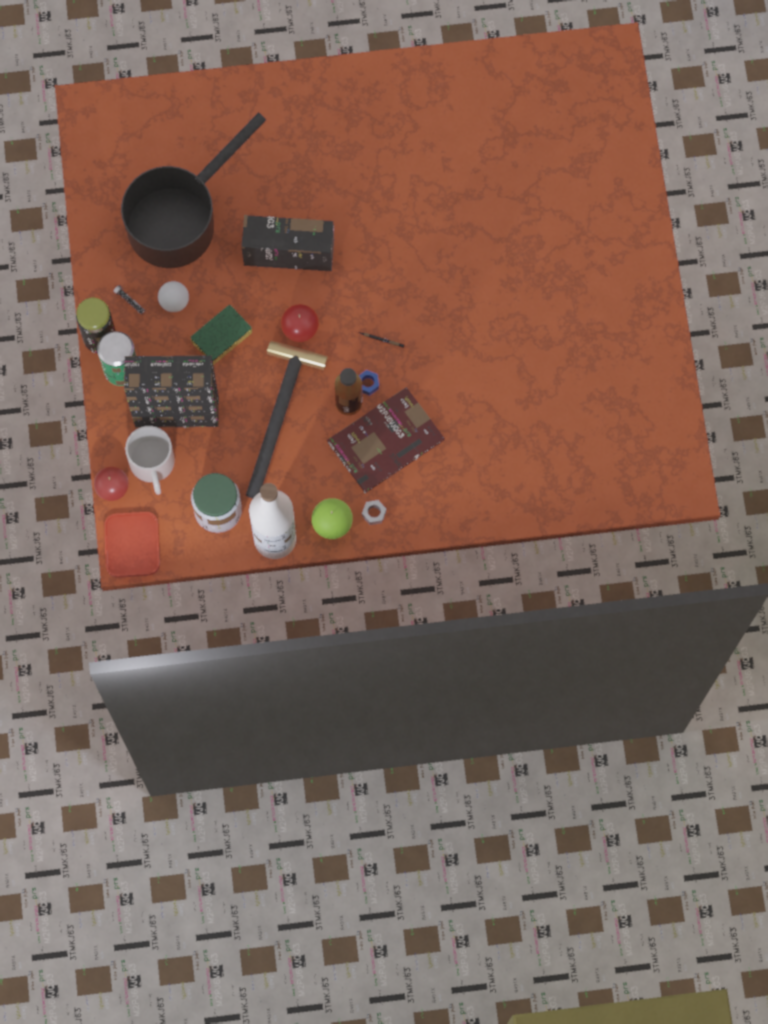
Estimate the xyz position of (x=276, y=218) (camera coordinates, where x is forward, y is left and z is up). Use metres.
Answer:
(4.613, 0.199, 0.544)

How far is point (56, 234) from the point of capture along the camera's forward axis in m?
5.702

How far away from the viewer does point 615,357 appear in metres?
4.639

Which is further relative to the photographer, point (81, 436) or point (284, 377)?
point (81, 436)

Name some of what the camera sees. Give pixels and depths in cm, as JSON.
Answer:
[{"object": "sponge", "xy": [221, 334], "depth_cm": 462.0}, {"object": "ball", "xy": [173, 296], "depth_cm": 460.9}]

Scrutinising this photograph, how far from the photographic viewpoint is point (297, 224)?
181.48 inches

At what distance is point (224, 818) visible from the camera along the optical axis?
5.326 meters

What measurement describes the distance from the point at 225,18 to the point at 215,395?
5.426 feet

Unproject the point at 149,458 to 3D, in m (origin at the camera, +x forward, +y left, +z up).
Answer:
(4.574, 0.431, 0.098)

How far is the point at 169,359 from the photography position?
4.400 metres

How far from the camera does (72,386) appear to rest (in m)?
5.599

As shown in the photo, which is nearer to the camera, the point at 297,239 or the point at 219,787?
the point at 297,239

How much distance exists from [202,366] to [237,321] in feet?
0.837

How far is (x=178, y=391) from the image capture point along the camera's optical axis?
173.25 inches

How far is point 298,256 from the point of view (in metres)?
4.622

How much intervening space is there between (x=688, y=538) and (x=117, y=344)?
61.81 inches

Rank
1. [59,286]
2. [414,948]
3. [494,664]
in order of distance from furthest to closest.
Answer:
[59,286] → [414,948] → [494,664]

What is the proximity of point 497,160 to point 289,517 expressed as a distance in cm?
87.8
